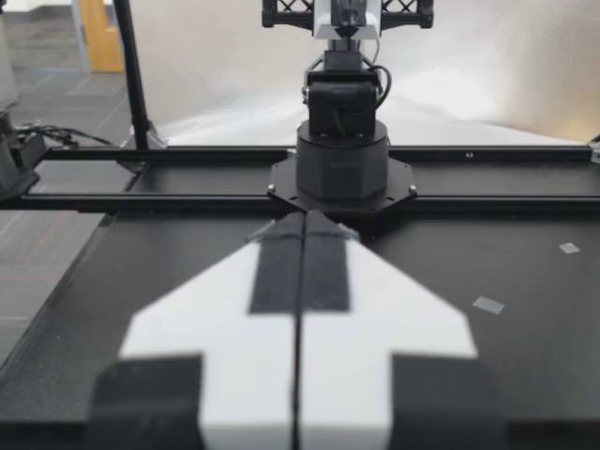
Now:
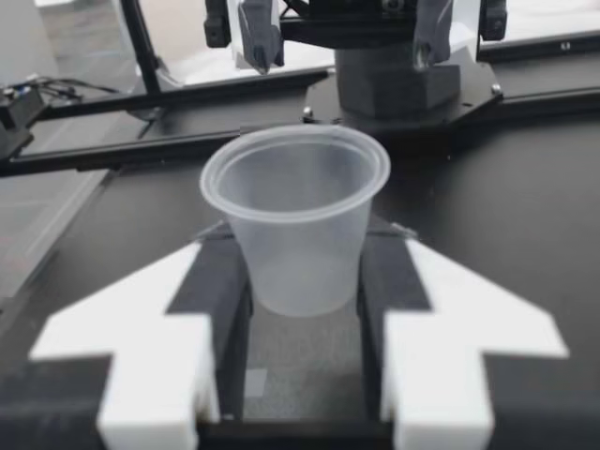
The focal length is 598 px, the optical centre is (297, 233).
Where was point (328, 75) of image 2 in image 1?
[288, 155]
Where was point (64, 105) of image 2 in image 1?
[62, 149]
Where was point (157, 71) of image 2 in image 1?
[148, 133]
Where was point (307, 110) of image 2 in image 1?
[271, 186]
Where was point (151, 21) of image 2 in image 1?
[147, 91]
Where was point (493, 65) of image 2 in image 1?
[413, 167]
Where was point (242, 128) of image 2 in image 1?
[216, 194]
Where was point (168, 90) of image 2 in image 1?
[154, 149]
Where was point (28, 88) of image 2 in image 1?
[34, 133]
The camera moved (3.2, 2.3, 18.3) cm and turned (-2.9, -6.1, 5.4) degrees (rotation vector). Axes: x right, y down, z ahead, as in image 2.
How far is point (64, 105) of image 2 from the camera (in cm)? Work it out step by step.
In image 1: (62, 149)
Lens distortion: small
Corrected for the turn = (62, 149) rotated by (2.9, 6.1, -5.4) degrees = (123, 140)
Shift in x = 123 − 64 = 59 px
Pixels from centre = 123 − 297 = -174 px
Depth = (focal length × move right − pixels from centre × move ahead) ÷ shift = (598 × 3.2 − (-174) × 18.3) ÷ 59 = (1913.6 − (-3184.2)) ÷ 59 = 5097.8 ÷ 59 = 86.4 cm
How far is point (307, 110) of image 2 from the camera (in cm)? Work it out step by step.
In image 1: (271, 186)
Lens distortion: small
Corrected for the turn = (271, 186) rotated by (2.9, 6.1, -5.4) degrees = (329, 155)
Shift in y = 155 − 110 = 45 px
Pixels from centre = 155 − 233 = -78 px
Depth = (focal length × move down − pixels from centre × move ahead) ÷ shift = (598 × 2.3 − (-78) × 18.3) ÷ 45 = (1375.4 − (-1427.4)) ÷ 45 = 2802.8 ÷ 45 = 62.3 cm
